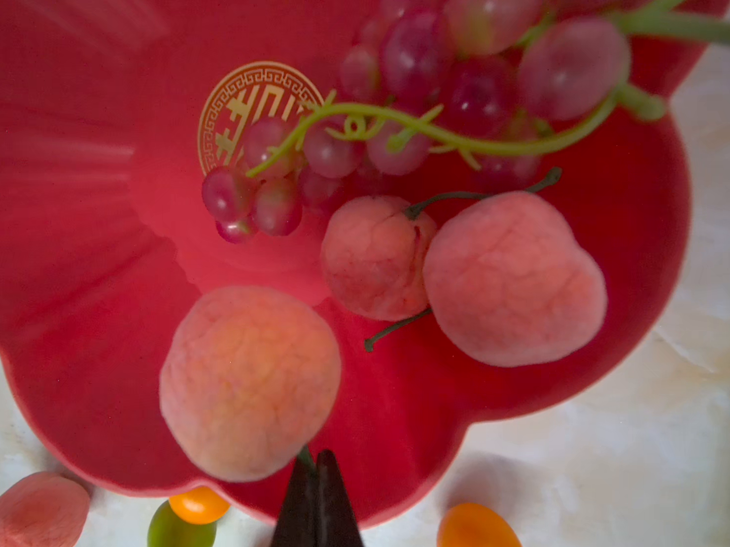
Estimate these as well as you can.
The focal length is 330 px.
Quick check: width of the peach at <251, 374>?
3.6 cm

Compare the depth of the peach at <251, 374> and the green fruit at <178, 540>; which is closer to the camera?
the peach

